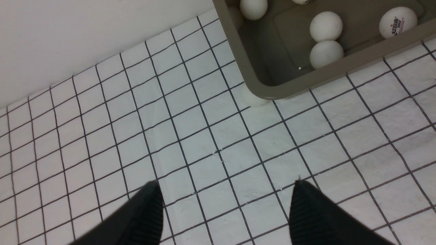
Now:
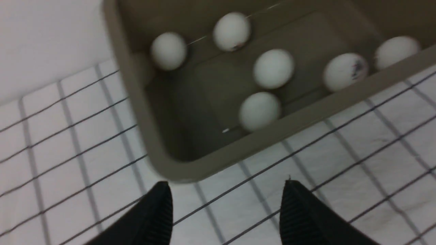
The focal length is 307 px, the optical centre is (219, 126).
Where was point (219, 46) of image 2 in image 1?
[294, 0]
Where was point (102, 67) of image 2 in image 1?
[200, 19]
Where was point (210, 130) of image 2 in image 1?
[285, 70]
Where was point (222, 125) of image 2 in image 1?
[295, 64]
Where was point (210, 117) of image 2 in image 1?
[286, 60]
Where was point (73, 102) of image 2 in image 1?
[183, 45]
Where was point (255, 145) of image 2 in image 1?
[317, 78]
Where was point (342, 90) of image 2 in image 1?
[390, 38]
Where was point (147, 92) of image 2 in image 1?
[241, 40]
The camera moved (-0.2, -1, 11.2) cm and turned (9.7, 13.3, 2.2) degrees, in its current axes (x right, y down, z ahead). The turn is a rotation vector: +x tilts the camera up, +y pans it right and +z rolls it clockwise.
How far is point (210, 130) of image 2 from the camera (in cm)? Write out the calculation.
In image 1: (285, 70)
Lens distortion: small
Corrected for the turn = (285, 70) rotated by (-9.7, -13.3, -2.2) degrees = (211, 122)
Shift in y = 122 - 130 = -8 px, too small to triangulate
Depth by eye ~ 32.3 cm
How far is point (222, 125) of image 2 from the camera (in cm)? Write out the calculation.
In image 1: (295, 64)
Lens distortion: small
Corrected for the turn = (295, 64) rotated by (-9.7, -13.3, -2.2) degrees = (220, 117)
Shift in y = 117 - 125 = -8 px, too small to triangulate
Depth by eye ~ 32.4 cm
